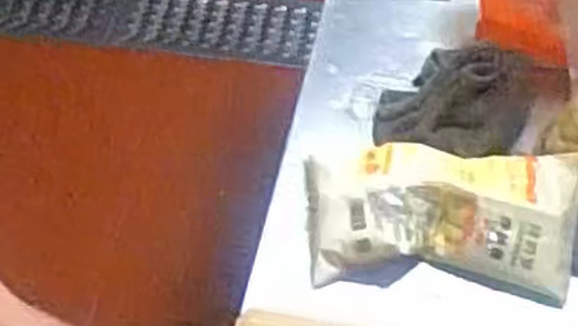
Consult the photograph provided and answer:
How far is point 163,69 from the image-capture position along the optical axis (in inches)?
74.55

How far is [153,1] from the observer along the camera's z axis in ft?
6.67

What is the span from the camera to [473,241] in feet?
2.50

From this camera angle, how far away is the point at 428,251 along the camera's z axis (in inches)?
30.65

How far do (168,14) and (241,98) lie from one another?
1.004 feet

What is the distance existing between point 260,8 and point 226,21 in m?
0.08

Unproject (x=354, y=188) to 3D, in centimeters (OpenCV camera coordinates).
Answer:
(5.6, 2.1, 77.0)

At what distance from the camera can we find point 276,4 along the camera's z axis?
1997mm

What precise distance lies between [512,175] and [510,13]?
176mm

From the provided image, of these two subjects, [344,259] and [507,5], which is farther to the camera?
[507,5]

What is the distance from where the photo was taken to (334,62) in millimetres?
888

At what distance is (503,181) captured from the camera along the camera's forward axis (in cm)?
77.3

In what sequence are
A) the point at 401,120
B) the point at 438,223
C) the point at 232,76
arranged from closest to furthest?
1. the point at 438,223
2. the point at 401,120
3. the point at 232,76

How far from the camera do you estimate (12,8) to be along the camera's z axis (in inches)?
80.20

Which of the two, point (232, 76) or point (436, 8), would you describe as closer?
point (436, 8)

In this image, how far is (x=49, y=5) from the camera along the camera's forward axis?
2.05 m

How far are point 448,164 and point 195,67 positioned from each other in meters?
1.18

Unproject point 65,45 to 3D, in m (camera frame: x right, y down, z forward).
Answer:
(-0.458, -0.240, 1.886)

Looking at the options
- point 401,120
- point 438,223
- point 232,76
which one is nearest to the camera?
point 438,223

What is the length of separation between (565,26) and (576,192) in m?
0.17

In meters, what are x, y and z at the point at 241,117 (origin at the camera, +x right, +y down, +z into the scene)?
(-0.097, -0.094, 1.857)

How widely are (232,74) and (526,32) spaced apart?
1.10m

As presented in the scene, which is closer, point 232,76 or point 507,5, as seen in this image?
point 507,5
